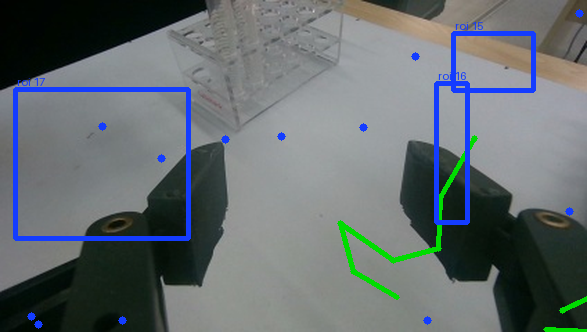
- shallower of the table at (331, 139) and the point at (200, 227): The point at (200, 227).
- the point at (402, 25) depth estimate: 45 cm.
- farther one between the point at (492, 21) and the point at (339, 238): The point at (492, 21).
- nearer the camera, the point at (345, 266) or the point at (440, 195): The point at (440, 195).
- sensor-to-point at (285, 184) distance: 24 cm.
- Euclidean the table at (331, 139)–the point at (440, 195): 19 cm.
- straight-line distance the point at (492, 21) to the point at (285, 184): 226 cm.
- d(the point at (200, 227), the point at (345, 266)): 14 cm.
